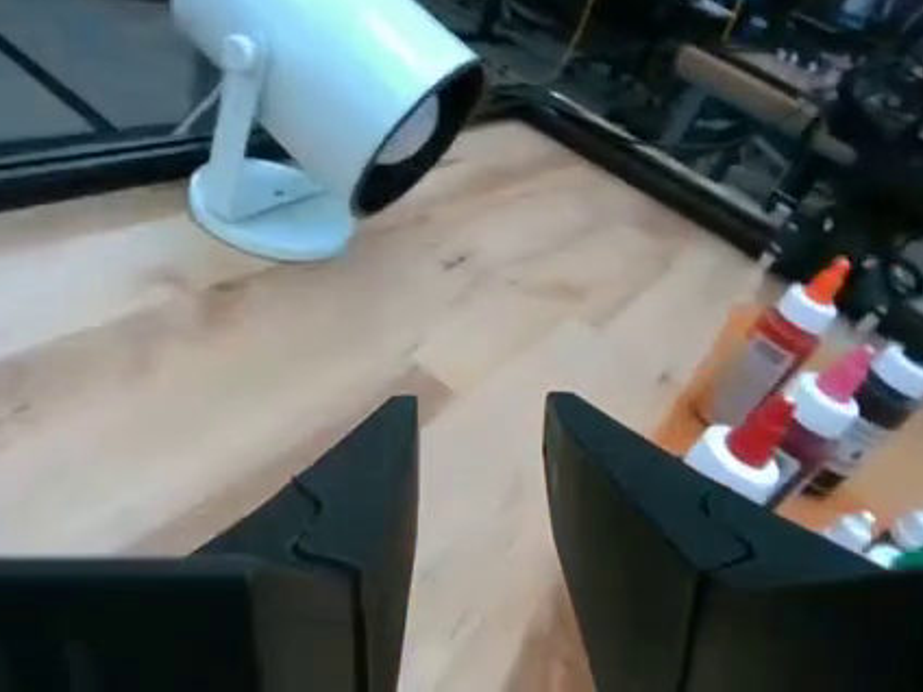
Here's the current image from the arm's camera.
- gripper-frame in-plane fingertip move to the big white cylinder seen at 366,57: 4 centimeters to the left / 5 centimeters up
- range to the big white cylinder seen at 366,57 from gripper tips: 27 centimeters
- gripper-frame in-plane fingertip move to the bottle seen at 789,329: 19 centimeters to the right / 9 centimeters down
